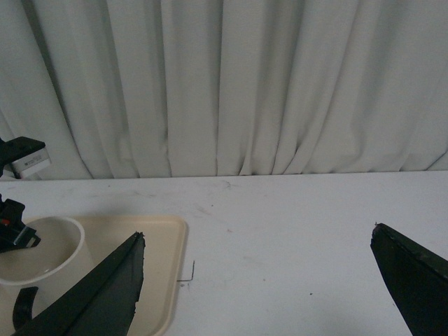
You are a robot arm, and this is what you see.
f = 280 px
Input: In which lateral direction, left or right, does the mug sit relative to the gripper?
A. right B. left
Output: B
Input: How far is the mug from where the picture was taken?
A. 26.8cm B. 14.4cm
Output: A
